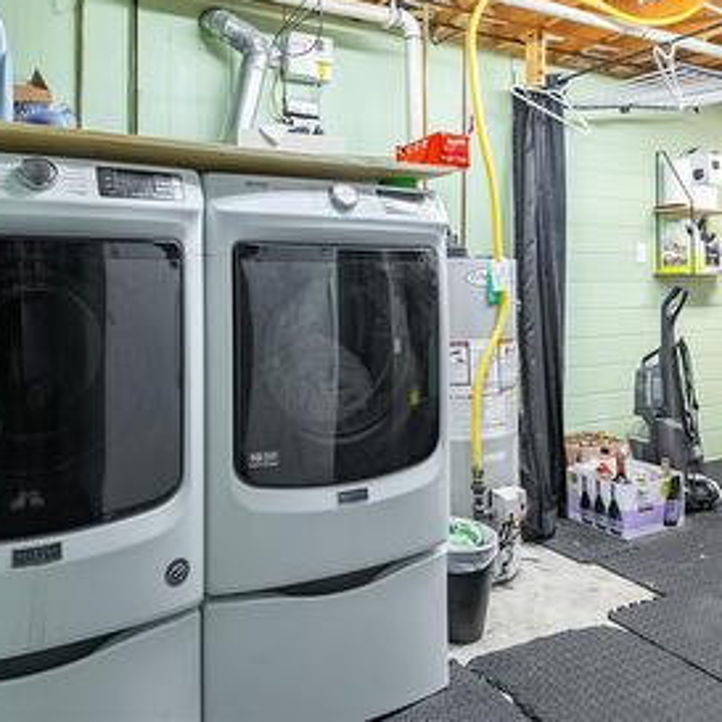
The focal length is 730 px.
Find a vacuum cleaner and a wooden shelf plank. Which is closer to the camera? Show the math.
Vacuum cleaner: pixel (673, 408), depth ≈ 308.2 cm
Wooden shelf plank: pixel (109, 144), depth ≈ 151.9 cm
Compare the depths: 151.9 < 308.2
Answer: wooden shelf plank
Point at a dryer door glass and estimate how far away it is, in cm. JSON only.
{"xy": [14, 384], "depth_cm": 139.5}
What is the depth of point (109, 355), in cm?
147.1
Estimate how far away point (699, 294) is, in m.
3.749
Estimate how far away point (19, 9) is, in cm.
234.0
